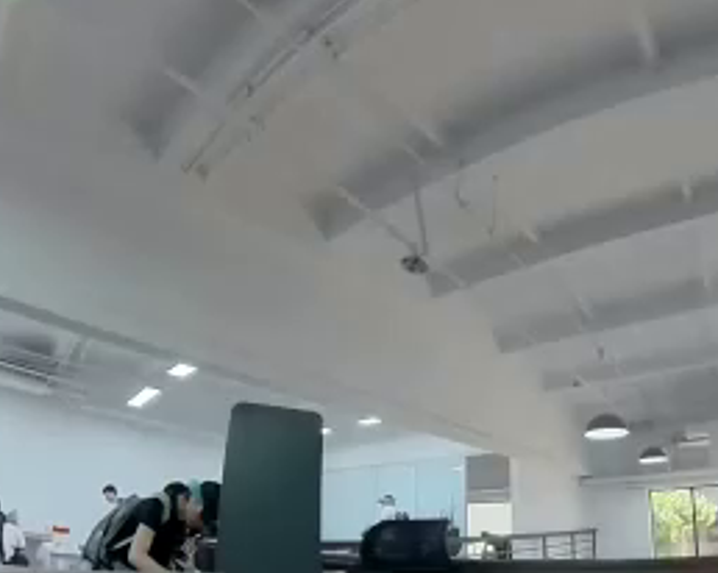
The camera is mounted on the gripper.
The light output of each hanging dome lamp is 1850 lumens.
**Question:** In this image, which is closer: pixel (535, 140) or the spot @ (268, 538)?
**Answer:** the spot @ (268, 538)

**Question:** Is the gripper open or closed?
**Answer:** Can't tell, no jaws clearly visible

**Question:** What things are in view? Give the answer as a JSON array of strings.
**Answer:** ["ceiling with beams", "hanging dome lamps", "ceiling lights", "dark upright panel with rounded corners", "bulky black object", "people", "backpack", "railing", "window"]

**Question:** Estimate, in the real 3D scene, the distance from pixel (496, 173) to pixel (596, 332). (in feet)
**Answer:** 9.2 ft

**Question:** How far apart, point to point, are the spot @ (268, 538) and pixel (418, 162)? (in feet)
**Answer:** 11.6 ft

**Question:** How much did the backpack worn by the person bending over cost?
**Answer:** Can't tell from the photo

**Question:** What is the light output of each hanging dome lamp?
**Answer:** Each hanging dome lamp gives out 1850 lumens.

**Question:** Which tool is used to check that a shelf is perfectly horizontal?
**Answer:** A spirit level

